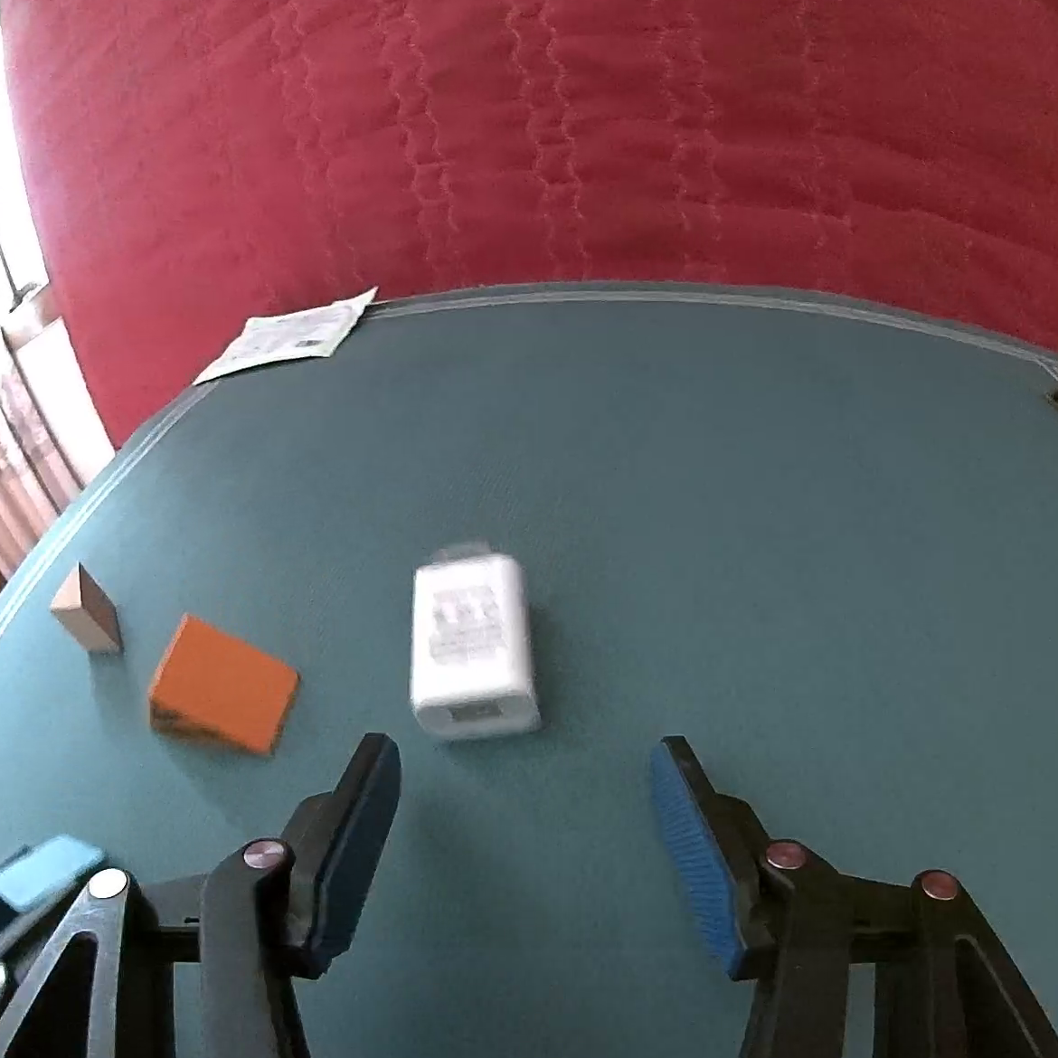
Input: Say someone nudges the orange wedge straight away from the middle of the picture. Would it slide left or right?
Output: Left.
Input: If a visual-servo error is the white charger's pixel position minus the tan prism's, does the x part of that error point left or right?
Output: Right.
Input: Two claims: the orange wedge is to the left of the white charger, or the orange wedge is to the right of the white charger, from the camera's view. Which direction appears in the true claim: left or right?
Output: Left.
